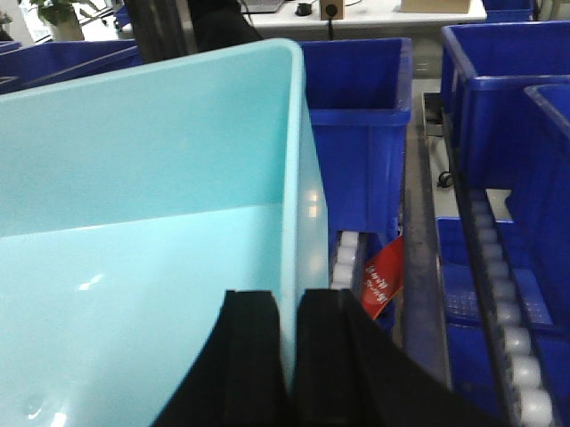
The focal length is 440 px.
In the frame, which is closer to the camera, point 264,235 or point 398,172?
point 264,235

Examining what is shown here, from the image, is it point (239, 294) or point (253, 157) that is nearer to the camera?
point (239, 294)

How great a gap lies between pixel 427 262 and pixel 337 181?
0.472 feet

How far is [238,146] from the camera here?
0.231m

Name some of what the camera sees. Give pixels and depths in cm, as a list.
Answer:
- blue bin [152, 223]: 28.2 cm

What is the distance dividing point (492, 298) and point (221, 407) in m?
0.467

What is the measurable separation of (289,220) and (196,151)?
0.381 ft

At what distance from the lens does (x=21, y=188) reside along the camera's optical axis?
0.270 metres

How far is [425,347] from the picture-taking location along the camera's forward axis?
1.317 ft

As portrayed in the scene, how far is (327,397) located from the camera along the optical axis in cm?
7.8

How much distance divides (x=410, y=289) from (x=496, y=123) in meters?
0.295

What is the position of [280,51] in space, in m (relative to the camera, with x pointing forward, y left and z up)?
(0.204, 0.000, 0.070)

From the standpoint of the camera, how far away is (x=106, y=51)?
0.989 metres

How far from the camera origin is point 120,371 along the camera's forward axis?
0.202 metres

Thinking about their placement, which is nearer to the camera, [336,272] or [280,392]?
[280,392]

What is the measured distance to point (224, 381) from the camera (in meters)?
0.082

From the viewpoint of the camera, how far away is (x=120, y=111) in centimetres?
24.1

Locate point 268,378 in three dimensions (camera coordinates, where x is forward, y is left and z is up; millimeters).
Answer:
(84, 2, -34)
